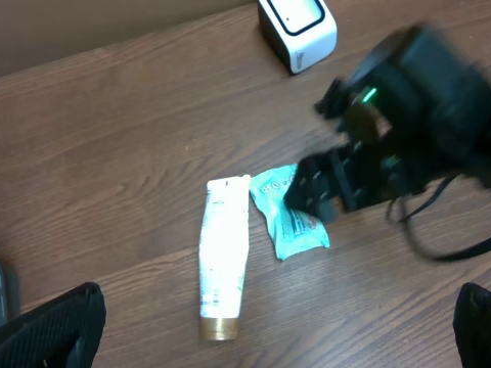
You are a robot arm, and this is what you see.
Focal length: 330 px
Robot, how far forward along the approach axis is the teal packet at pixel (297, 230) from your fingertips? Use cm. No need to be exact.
About 31 cm, forward only.
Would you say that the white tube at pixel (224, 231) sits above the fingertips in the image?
Yes.
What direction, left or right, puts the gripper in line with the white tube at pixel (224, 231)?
The answer is left.
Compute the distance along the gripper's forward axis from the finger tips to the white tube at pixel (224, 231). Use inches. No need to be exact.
Approx. 12 in.
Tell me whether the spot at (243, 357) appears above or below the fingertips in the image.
In the image, the spot at (243, 357) is below the fingertips.
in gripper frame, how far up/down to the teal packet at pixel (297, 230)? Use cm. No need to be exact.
The gripper should go 18 cm down.
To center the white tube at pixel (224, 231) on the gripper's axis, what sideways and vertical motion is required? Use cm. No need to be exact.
Shift 7 cm left and 18 cm down.
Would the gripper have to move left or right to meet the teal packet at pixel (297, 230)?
Right, as far as I can tell.
